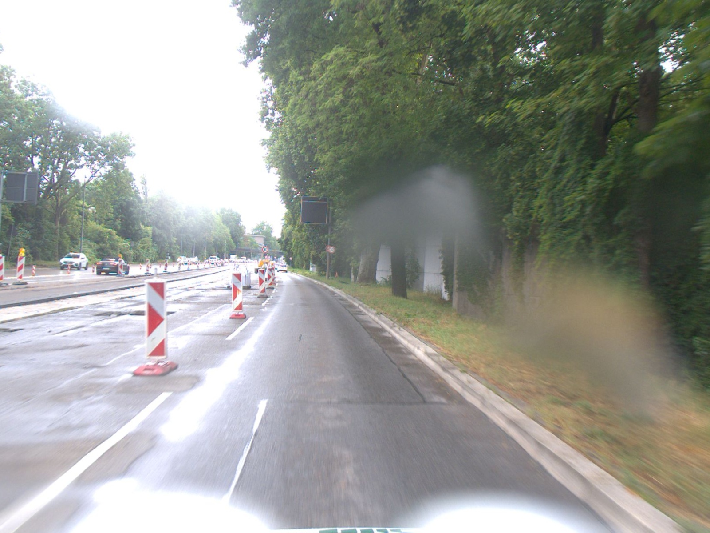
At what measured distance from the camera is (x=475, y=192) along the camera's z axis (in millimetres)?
19698

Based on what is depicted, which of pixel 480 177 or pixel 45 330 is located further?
pixel 480 177

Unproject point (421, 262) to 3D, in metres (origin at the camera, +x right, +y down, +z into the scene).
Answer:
(4.16, -0.26, 44.72)

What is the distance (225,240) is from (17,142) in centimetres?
5365

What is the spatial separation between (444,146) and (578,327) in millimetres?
7395

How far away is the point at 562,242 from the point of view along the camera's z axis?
15.5 meters

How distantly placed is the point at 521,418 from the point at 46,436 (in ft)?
14.1

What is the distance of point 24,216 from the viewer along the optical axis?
6697cm

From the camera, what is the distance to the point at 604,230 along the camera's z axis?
46.6 feet

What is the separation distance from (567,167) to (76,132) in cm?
6057

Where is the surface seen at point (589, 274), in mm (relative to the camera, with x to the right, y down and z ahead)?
(4947, 152, 15234)

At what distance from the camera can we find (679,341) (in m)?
14.3

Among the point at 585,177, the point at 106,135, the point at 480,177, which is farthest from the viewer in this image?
the point at 106,135

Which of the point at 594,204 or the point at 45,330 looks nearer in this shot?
the point at 594,204

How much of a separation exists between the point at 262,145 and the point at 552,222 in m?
63.2

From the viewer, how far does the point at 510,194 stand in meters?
18.8

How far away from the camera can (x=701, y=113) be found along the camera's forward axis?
6983 mm

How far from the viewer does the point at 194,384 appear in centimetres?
901

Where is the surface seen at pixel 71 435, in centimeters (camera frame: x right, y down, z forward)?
(-253, 143, 634)

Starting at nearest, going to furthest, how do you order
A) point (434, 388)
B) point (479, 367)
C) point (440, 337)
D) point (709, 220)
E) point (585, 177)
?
1. point (709, 220)
2. point (434, 388)
3. point (479, 367)
4. point (440, 337)
5. point (585, 177)

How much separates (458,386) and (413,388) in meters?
0.62

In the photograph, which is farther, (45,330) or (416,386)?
(45,330)

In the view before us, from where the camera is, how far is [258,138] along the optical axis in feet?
253
